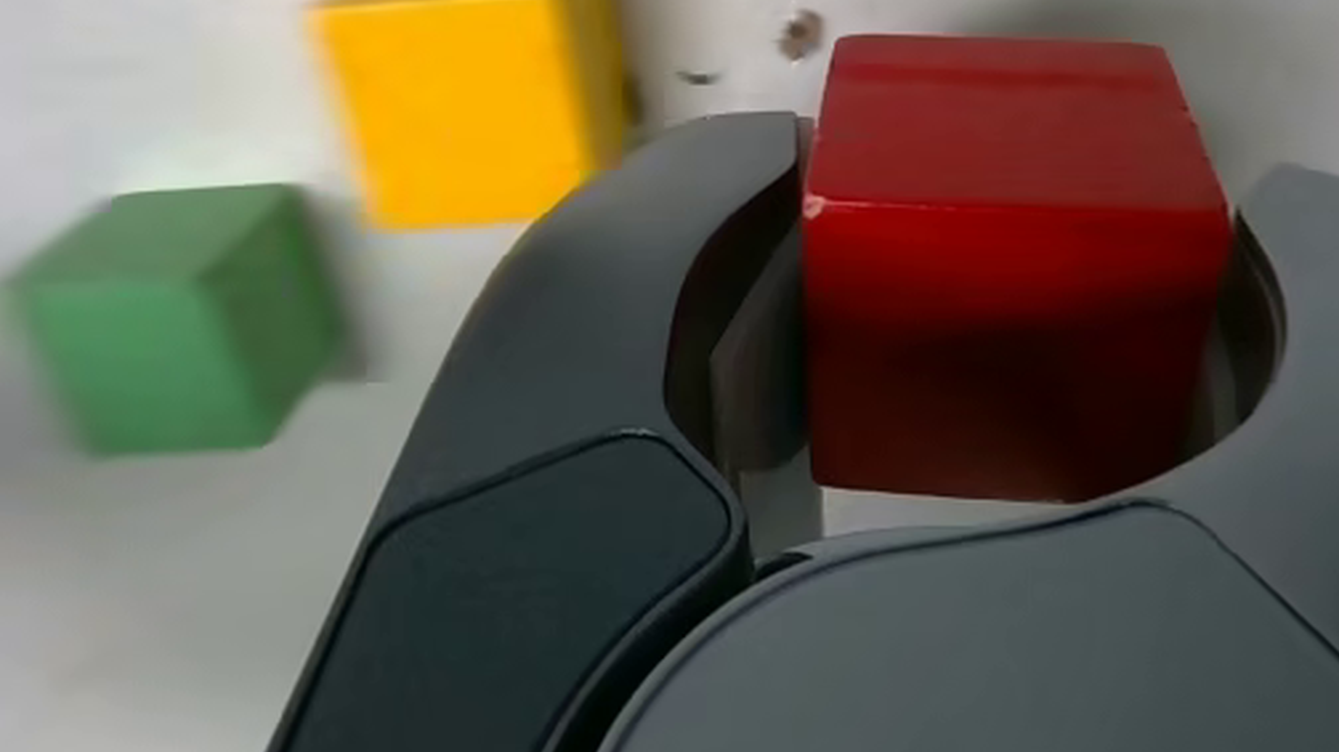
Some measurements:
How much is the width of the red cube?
about 3.8 centimetres
